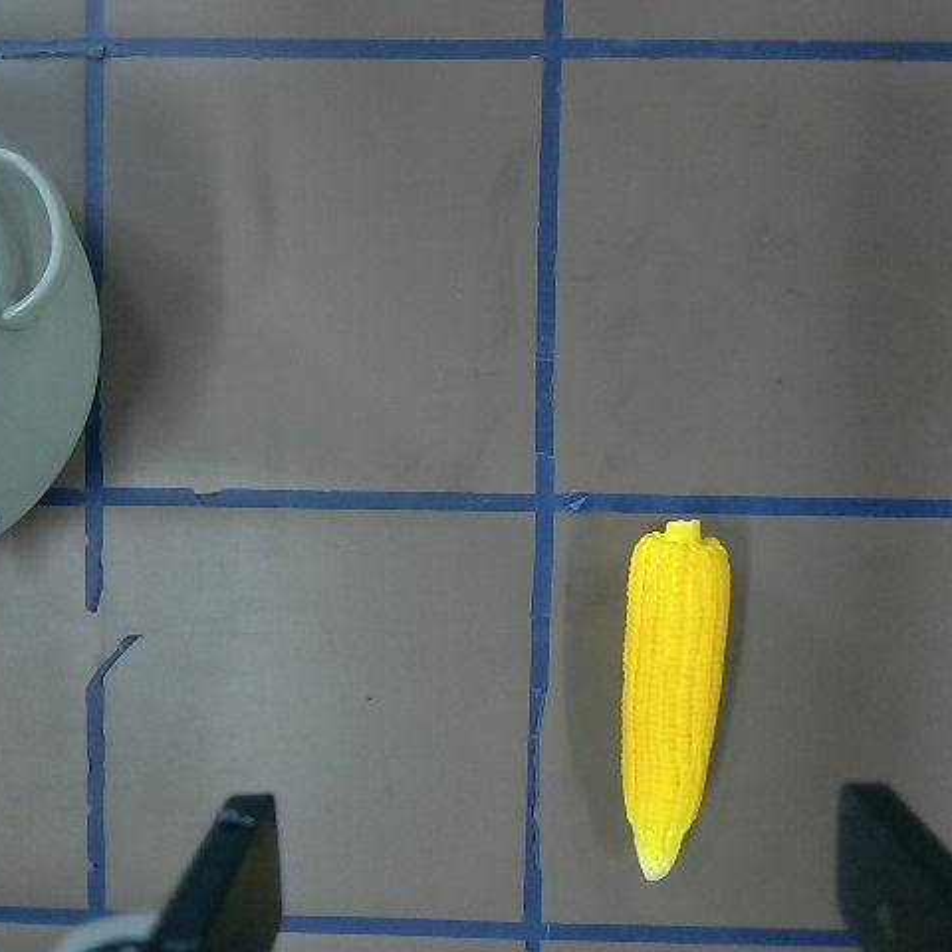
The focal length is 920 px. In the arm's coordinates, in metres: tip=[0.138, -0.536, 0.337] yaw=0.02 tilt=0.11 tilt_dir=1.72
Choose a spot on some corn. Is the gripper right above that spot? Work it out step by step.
Corn: at (681, 570)
Where the gripper would land: (522, 589)
Error right in the image: about 0.077 m
Error up in the image: about 0.013 m
Image right, in the arm's axes = (cos(yaw), sin(yaw)) = (cos(0.02), sin(0.02)) = (1.000, 0.020)
Image up, in the arm's axes = (-sin(yaw), cos(yaw)) = (-0.020, 1.000)
Move = error right * image right + error up * image up = 0.077 * (1.000, 0.020) + 0.013 * (-0.020, 1.000) = (0.077, 0.015) m
Target = tip + move = (0.138, -0.536) + (0.077, 0.015) = (0.215, -0.521) m
Distance to move = sqrt(0.077^2 + 0.015^2) = 0.078 m
Lined up (within 0.02 m)? 0.078 >= 0.02, so no
